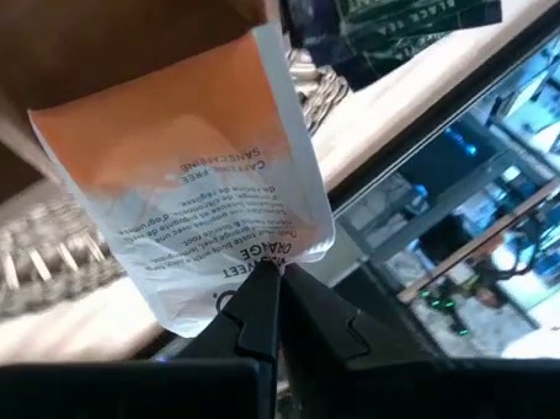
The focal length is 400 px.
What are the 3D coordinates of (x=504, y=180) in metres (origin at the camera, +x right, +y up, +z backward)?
(1.699, 0.226, -3.197)

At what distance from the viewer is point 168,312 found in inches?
4.39

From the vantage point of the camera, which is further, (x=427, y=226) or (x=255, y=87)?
(x=427, y=226)

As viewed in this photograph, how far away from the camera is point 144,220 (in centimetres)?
10.1

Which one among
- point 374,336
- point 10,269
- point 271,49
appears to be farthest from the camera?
point 10,269

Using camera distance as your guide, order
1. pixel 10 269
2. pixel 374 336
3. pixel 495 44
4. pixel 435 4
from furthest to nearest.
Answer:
pixel 495 44
pixel 10 269
pixel 435 4
pixel 374 336

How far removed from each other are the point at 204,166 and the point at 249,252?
0.027m

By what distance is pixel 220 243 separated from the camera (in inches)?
4.18

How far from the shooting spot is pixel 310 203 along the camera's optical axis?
105mm

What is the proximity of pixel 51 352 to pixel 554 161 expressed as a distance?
3.800m

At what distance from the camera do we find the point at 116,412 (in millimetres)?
34

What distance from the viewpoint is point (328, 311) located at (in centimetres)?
7.6

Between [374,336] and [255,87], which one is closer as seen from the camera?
[374,336]

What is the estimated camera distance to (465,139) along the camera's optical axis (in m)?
2.995

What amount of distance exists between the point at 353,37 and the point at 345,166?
0.886ft

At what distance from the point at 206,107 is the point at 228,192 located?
0.022 m

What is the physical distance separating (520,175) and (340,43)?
353.5cm

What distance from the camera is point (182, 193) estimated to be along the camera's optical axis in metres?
0.100

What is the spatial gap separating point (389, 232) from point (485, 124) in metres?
1.128

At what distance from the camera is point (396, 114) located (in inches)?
14.46

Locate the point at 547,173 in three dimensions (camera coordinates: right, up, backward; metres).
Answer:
(1.948, 0.263, -3.095)

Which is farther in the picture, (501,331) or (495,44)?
(501,331)

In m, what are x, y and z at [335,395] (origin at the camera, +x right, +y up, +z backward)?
(0.008, -0.029, -0.063)
